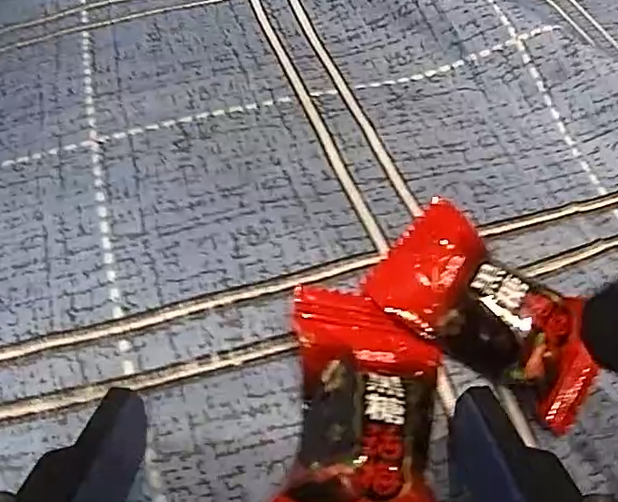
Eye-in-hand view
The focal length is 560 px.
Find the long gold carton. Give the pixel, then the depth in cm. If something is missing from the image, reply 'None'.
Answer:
None
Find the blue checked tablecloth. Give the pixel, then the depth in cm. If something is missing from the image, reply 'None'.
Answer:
(122, 165), 16cm
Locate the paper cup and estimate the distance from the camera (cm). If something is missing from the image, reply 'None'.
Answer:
None
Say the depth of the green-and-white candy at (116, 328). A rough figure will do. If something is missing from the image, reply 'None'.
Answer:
None
